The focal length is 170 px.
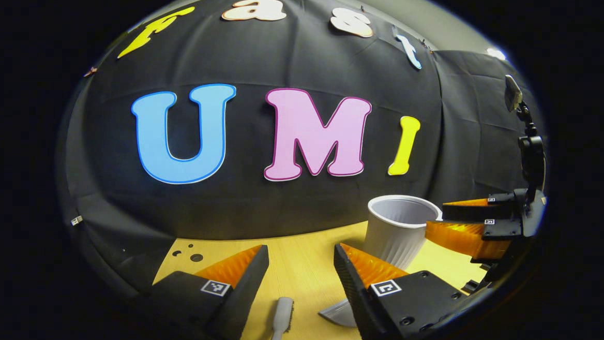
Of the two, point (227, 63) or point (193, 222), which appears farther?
point (193, 222)

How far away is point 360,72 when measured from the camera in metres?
0.385

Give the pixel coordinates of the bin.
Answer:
(399, 230)

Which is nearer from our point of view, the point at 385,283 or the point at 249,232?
the point at 385,283

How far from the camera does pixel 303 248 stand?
53.5 centimetres

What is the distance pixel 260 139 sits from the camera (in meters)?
0.398

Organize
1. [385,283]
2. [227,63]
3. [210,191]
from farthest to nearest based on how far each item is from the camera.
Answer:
[210,191], [227,63], [385,283]

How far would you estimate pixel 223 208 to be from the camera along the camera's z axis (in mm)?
428

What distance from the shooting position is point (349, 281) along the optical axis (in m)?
0.090

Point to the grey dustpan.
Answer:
[334,312]

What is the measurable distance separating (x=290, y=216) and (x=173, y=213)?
0.387 metres

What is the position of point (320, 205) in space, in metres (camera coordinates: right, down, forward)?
(0.062, 0.132, 0.526)

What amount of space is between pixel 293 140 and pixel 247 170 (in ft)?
0.481

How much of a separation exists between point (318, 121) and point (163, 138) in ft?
1.330

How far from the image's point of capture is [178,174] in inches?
13.37

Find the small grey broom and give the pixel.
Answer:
[282,317]

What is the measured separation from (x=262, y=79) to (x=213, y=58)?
0.472 feet

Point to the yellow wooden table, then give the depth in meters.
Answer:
(302, 266), 0.444 meters

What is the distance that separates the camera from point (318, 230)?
603mm

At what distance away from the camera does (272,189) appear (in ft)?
1.489

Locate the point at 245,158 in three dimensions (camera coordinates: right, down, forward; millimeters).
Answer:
(-144, -33, 402)
